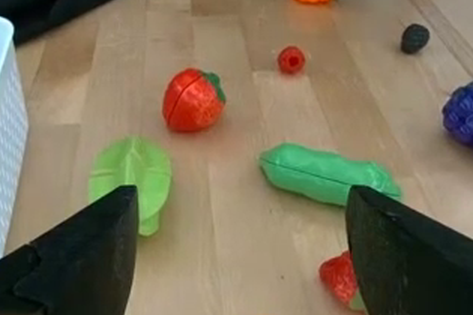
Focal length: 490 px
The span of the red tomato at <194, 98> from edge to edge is 0.04 m.
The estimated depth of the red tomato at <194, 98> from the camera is 0.34 m.
